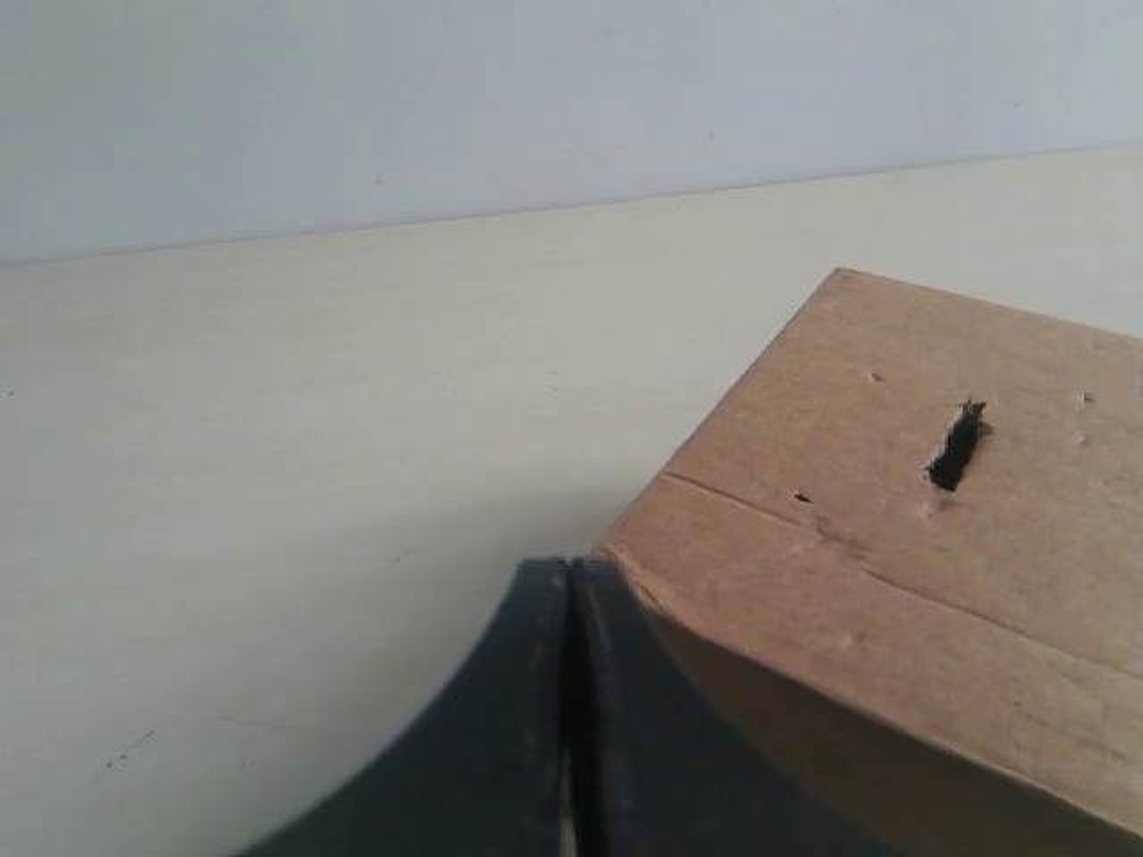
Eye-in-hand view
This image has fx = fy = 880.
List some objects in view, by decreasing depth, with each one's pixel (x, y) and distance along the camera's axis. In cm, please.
small black object: [947, 470], 23.7 cm
brown cardboard box: [902, 550], 21.1 cm

